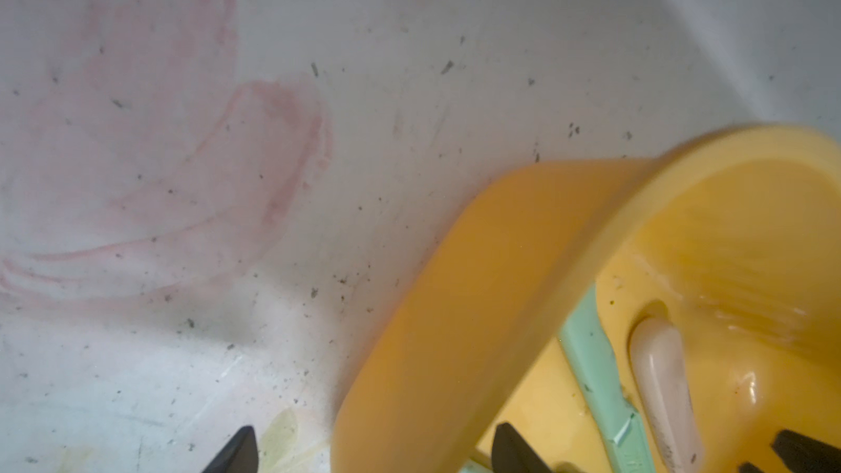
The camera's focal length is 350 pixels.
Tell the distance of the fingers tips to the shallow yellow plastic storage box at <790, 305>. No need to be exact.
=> 18 centimetres
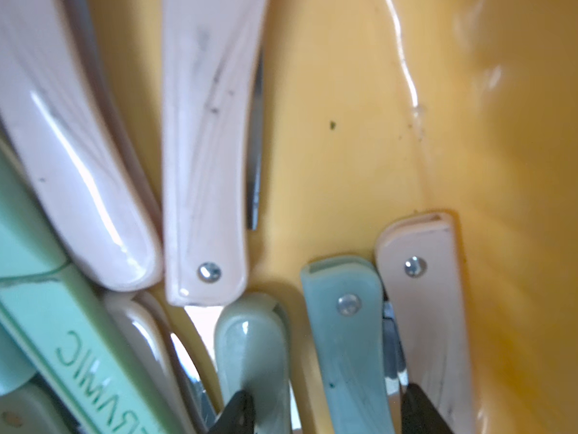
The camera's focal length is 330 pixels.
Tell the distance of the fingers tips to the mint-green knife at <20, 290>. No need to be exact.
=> 8 centimetres
